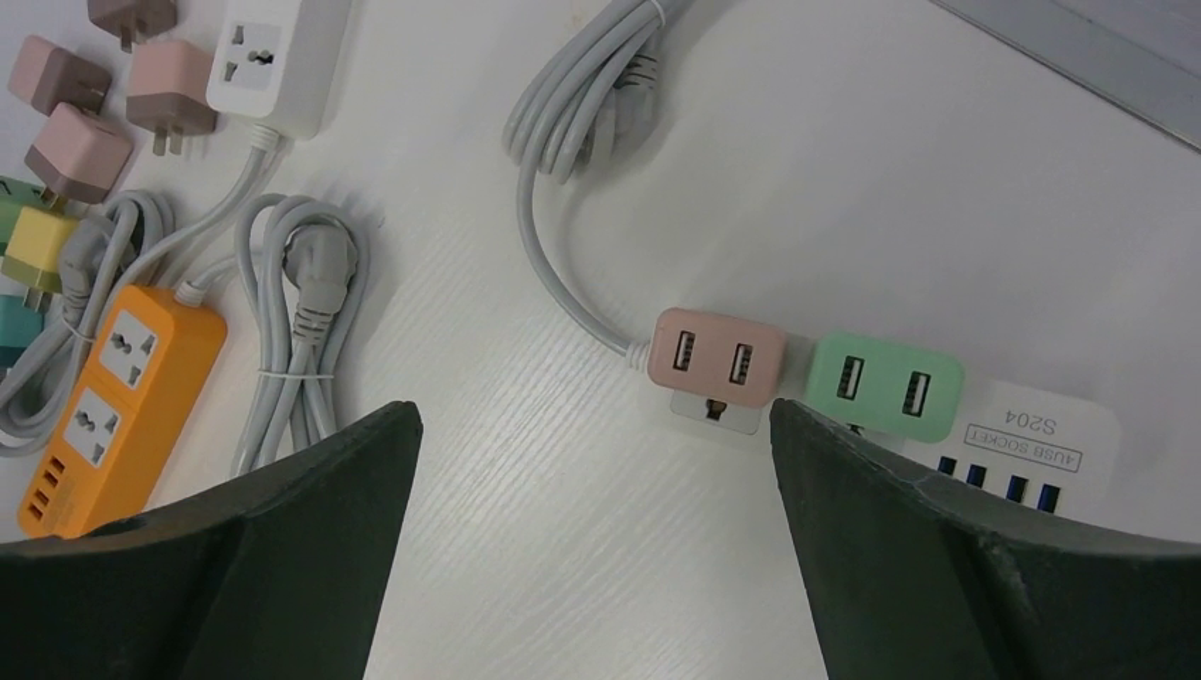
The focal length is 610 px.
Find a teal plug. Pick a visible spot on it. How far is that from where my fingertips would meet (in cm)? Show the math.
Where the fingertips would meet: pixel (590, 411), depth ≈ 15.0 cm
Teal plug: pixel (885, 386), depth ≈ 17.5 cm
Ahead = object depth - fingertip depth = 17.5 - 15.0 = 2.5 cm
Right of the fingertips ≈ 8.4 cm
Down from the fingertips ≈ -0.4 cm
Straight-line distance = √(ahead² + right² + down²) = √(2.5² + 8.4² + (-0.4)²) = 8.8 cm
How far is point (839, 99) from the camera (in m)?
0.256
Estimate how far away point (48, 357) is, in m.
0.361
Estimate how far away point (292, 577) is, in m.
0.089
